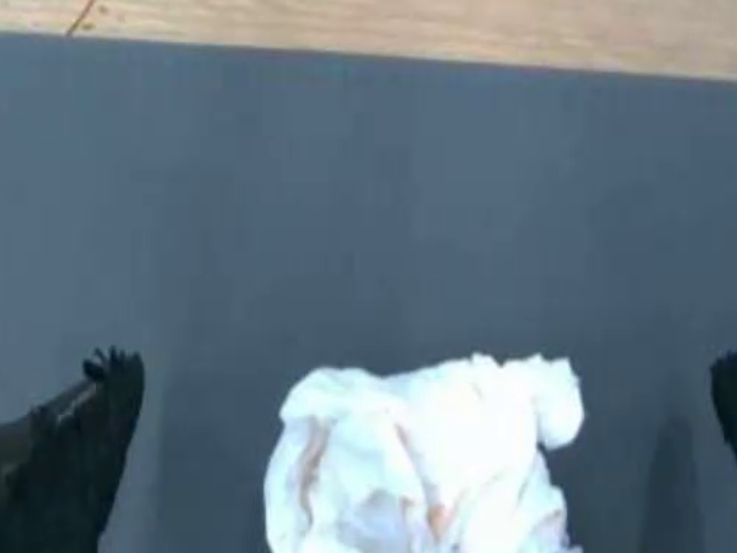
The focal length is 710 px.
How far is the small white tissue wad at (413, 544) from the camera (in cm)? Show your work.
True size ~ 4.4 cm
Edge pixels: (269, 544), (570, 544)
Size in the image = 570 - 269 = 301 px
Depth = focal length * true size / size in the image = 710 * 4.4 / 301 = 10.4 cm
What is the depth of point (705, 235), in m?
0.141
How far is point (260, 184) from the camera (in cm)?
14.1
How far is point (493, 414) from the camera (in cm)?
10.0
